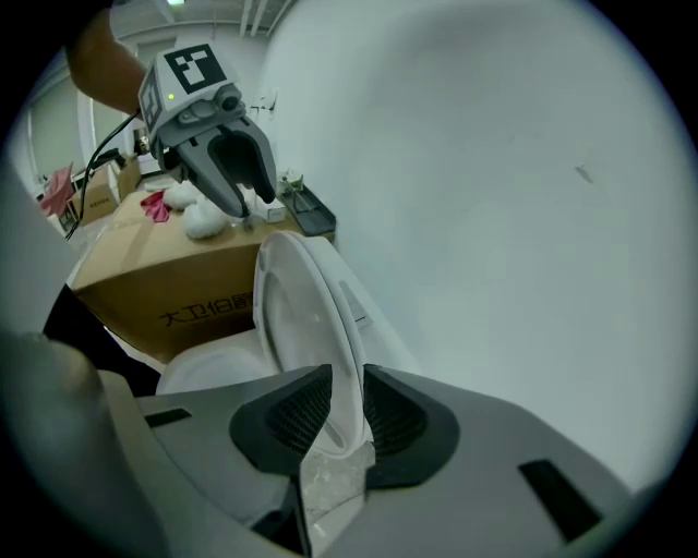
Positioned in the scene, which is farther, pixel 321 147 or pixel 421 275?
pixel 321 147

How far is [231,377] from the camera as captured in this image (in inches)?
17.82

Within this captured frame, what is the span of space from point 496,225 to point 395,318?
0.959 feet

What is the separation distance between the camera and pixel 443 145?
0.684 feet

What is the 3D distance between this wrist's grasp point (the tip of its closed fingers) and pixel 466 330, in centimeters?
26.7

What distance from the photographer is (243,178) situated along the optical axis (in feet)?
0.58

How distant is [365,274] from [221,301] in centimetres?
47.2

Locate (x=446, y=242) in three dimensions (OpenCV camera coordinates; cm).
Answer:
(16.8, -6.5, 25.6)

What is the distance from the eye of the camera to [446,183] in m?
0.23

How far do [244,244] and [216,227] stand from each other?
0.333 feet

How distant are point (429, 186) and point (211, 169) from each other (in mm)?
318

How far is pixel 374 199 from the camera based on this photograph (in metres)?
0.37

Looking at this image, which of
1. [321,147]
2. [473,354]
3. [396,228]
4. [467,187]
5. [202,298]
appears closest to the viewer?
[467,187]

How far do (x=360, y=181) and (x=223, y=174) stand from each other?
340 millimetres

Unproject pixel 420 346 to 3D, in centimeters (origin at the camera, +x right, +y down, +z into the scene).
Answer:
(16.4, 15.1, 34.6)

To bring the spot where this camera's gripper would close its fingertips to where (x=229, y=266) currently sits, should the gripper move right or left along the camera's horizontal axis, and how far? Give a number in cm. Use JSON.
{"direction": "left", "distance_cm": 32.7}

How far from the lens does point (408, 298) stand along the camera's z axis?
0.35 meters

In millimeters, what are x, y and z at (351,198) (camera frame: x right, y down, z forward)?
(7, -227, 429)

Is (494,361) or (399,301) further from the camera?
(399,301)

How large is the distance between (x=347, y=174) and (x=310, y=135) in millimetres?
346

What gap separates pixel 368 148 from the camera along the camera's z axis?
0.34 meters

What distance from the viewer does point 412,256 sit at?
319 mm

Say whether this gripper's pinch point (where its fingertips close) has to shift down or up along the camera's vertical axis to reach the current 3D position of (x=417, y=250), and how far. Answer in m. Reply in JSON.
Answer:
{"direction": "up", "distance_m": 0.113}

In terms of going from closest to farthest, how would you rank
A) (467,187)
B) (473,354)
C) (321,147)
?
(467,187) < (473,354) < (321,147)

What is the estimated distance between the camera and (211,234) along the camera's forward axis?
363 mm

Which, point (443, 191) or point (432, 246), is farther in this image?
point (432, 246)

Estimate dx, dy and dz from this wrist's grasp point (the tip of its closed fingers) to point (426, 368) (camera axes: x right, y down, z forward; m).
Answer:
(0.191, 0.157, 0.234)
